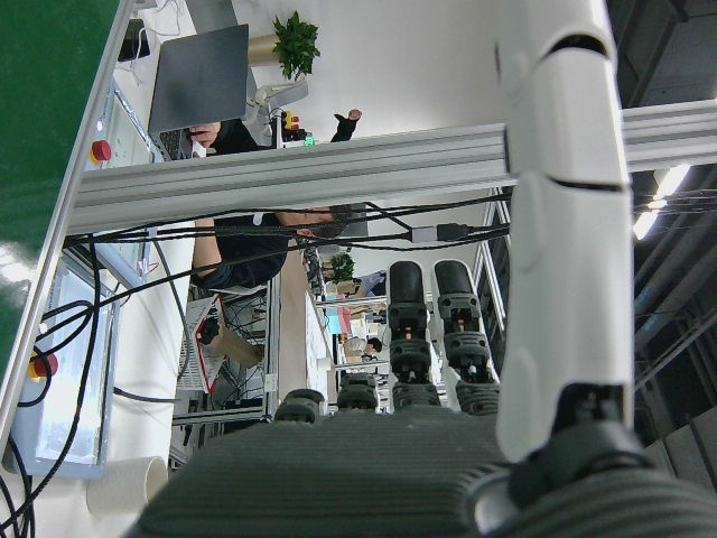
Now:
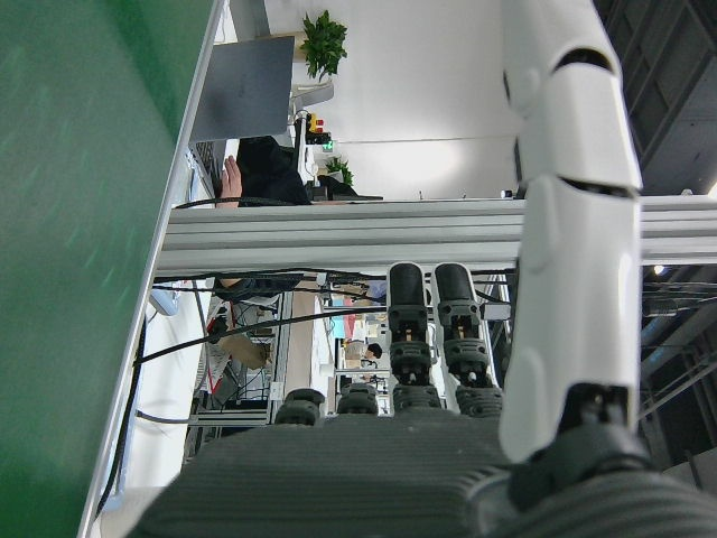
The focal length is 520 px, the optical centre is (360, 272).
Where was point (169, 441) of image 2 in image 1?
[155, 422]
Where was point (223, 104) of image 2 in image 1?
[183, 94]
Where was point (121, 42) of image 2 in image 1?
out of view
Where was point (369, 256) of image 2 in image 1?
[297, 190]
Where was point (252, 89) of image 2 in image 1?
[210, 76]
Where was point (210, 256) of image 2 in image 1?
[149, 204]
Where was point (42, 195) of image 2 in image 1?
out of view
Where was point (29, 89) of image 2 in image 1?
out of view
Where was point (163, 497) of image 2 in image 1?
on the gripper
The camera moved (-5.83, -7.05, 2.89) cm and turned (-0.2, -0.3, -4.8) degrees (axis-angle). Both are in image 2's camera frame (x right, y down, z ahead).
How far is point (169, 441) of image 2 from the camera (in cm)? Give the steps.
In image 1: (155, 422)
Lens distortion: small
With the camera's turn undone = (155, 422) rotated by (0.2, 0.3, 4.8) degrees = (147, 402)
Disparity in y = 402 - 441 = -39 px
Pixels from centre = 402 - 272 = 130 px
Depth = (focal length * move down - pixels from centre * move ahead) / disparity = (520 * (-7.05) - 130 * 2.89) / (-39) = (-3666 - 375.7) / (-39) = -4041.7 / (-39) = 103.6 cm
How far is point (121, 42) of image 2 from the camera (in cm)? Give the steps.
In image 1: out of view, so can't triangulate
Depth: about 27.9 cm
